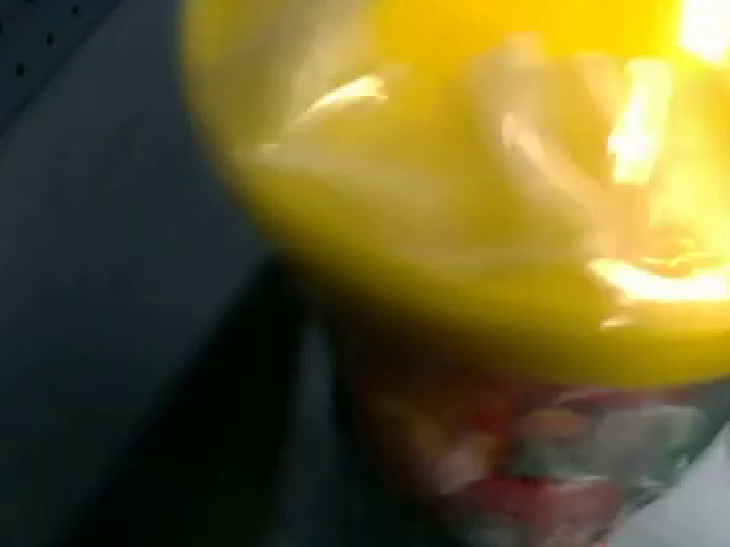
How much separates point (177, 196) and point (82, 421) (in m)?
0.111

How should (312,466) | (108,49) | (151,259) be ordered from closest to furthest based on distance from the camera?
(312,466) → (151,259) → (108,49)

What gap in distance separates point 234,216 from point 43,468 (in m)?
0.127

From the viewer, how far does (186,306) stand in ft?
0.952

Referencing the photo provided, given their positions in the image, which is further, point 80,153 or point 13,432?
point 80,153

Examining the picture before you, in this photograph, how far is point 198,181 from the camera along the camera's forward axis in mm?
330

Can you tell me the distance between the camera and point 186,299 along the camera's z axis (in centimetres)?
29.2

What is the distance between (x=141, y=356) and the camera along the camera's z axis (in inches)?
10.97

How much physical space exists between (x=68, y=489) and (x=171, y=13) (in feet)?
0.909

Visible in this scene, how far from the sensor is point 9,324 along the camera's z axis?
0.949 feet

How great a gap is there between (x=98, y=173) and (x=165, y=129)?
1.57 inches

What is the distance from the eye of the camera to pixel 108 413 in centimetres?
26.6

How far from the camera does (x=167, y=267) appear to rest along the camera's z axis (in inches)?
11.89

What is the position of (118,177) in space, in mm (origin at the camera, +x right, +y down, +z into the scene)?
(-114, -44, 333)

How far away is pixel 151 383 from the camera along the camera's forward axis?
0.891 feet

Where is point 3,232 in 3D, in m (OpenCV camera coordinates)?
(-0.156, -0.017, 0.315)

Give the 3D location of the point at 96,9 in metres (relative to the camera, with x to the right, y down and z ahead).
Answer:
(-0.147, -0.146, 0.397)

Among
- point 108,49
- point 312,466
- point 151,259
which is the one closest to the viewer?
point 312,466

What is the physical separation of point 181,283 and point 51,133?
0.386ft

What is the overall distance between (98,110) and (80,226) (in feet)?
0.249

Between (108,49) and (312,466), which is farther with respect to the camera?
(108,49)

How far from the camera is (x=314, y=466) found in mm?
249

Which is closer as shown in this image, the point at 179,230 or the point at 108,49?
the point at 179,230
